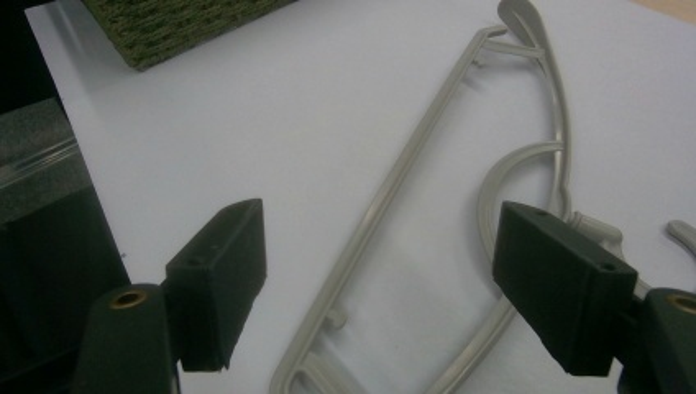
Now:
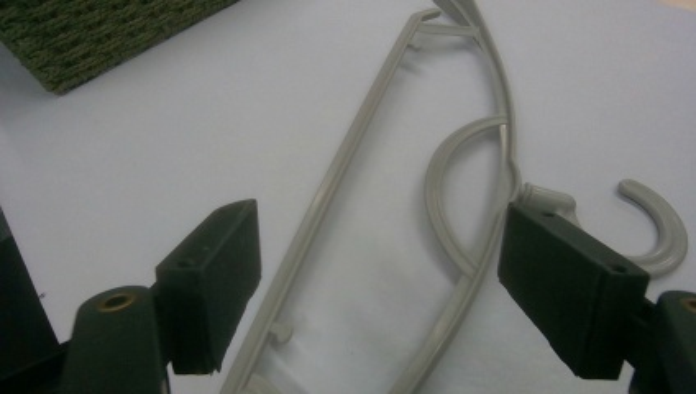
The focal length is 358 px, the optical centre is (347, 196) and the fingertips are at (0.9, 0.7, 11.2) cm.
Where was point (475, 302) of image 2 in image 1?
[515, 317]
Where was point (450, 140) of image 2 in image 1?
[505, 161]
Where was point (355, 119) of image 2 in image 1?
[416, 128]
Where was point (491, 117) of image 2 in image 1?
[547, 142]
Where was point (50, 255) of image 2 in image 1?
[130, 219]
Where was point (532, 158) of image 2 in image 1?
[585, 187]
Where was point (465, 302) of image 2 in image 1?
[507, 316]
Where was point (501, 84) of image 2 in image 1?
[560, 109]
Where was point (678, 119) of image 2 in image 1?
out of view
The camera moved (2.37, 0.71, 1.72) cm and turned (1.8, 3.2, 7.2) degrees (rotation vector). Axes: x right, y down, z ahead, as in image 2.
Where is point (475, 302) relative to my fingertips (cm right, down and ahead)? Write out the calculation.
In image 1: (515, 317)
Lens distortion: small
Corrected for the turn = (515, 317) rotated by (-1.8, -3.2, -7.2) degrees = (507, 306)
Disparity in x = 507 − 475 = 32 px
Pixels from centre = 507 − 347 = 160 px
Depth = (focal length × move right − pixels from centre × move ahead) / disparity = (358 × 2.37 − 160 × 1.72) / 32 = (848.46 − 275.2) / 32 = 573.26 / 32 = 17.9 cm
Right of the camera = (x − centre x) × depth / focal length = (475 − 347) × 17.9 / 358 = 6.4 cm
Down from the camera = (y − centre y) × depth / focal length = (302 − 196) × 17.9 / 358 = 5.3 cm
From the fingertips = (right, down, depth) − fingertips = (6.4, 5.3, 17.9) − (0.9, 0.7, 11.2) = (5.5, 4.6, 6.7) cm
Is that point where the fingertips would close? no
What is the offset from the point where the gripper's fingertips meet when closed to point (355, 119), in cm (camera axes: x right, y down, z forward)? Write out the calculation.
In image 1: (416, 128)
Lens distortion: small
Corrected for the turn = (416, 128) rotated by (-1.8, -3.2, -7.2) degrees = (387, 133)
Disparity in x = 387 − 355 = 32 px
Pixels from centre = 387 − 347 = 40 px
Depth = (focal length × move right − pixels from centre × move ahead) / disparity = (358 × 2.37 − 40 × 1.72) / 32 = (848.46 − 68.8) / 32 = 779.66 / 32 = 24.4 cm
Right of the camera = (x − centre x) × depth / focal length = (355 − 347) × 24.4 / 358 = 0.5 cm
Down from the camera = (y − centre y) × depth / focal length = (119 − 196) × 24.4 / 358 = -5.2 cm
From the fingertips = (right, down, depth) − fingertips = (0.5, -5.2, 24.4) − (0.9, 0.7, 11.2) = (-0.4, -5.9, 13.2) cm
Is that point where the fingertips would close? no
